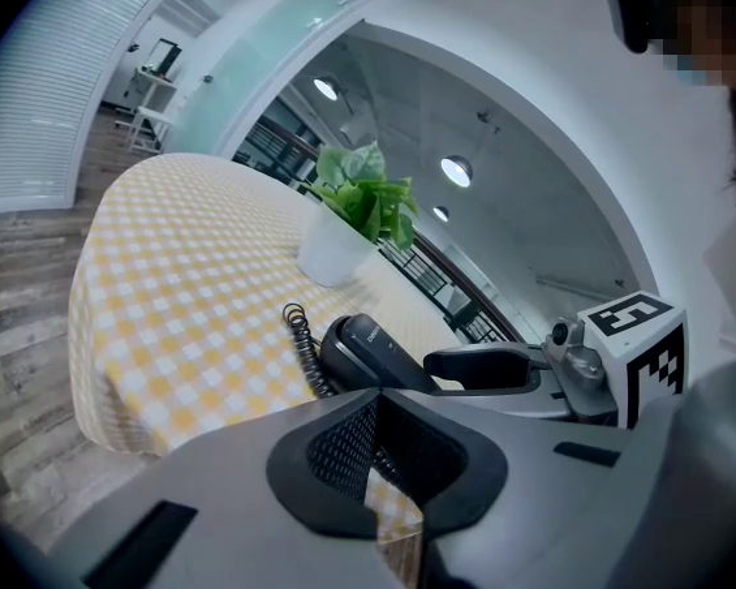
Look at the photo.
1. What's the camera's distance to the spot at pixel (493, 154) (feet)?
Around 8.3 ft.
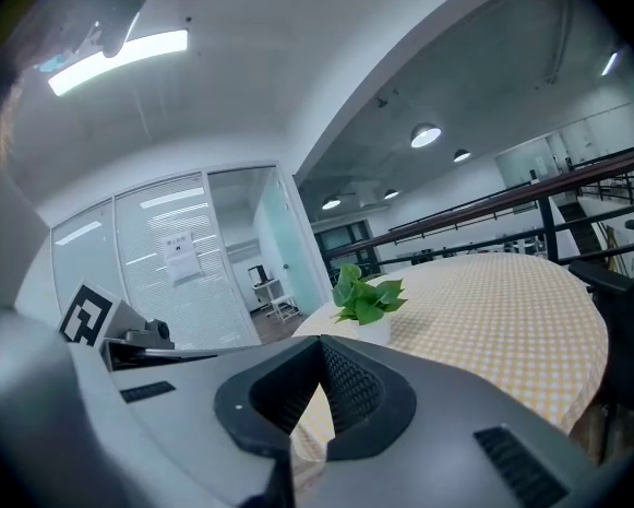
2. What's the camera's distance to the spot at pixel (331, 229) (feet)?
Around 18.9 ft.
